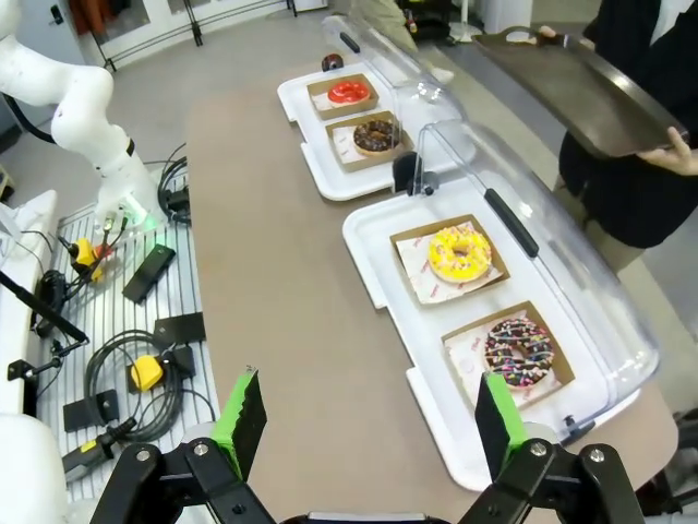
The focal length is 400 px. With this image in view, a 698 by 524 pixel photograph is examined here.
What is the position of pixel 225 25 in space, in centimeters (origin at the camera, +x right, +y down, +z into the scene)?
(-128.8, -253.2, 338.6)

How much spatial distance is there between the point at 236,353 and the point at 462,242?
14.58 inches

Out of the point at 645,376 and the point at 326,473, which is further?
the point at 326,473

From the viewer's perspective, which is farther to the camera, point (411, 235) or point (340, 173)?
point (340, 173)

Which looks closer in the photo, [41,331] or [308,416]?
[308,416]

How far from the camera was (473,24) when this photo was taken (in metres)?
2.89

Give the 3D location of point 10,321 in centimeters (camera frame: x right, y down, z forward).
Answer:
(-85.0, 12.5, 71.7)

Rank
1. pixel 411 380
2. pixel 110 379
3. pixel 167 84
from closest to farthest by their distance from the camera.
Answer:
pixel 411 380, pixel 110 379, pixel 167 84

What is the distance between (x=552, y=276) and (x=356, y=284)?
308mm

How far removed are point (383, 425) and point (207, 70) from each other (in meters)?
3.22

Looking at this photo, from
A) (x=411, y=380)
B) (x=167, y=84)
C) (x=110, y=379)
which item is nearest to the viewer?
(x=411, y=380)

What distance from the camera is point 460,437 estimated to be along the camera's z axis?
44.2cm

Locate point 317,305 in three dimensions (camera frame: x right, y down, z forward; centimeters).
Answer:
(-4.7, 5.0, 57.9)

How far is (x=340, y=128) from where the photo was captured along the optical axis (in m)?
0.78

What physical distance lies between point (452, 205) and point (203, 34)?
3.95 m

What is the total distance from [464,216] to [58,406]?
898 millimetres

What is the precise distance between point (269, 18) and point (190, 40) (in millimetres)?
852

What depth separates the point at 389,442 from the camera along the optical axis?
460 mm

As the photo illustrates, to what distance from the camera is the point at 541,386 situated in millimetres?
445

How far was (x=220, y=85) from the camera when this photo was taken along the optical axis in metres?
2.62

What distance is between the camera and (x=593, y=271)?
0.39 m

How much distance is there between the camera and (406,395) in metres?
0.49

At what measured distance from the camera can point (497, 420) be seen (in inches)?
4.18
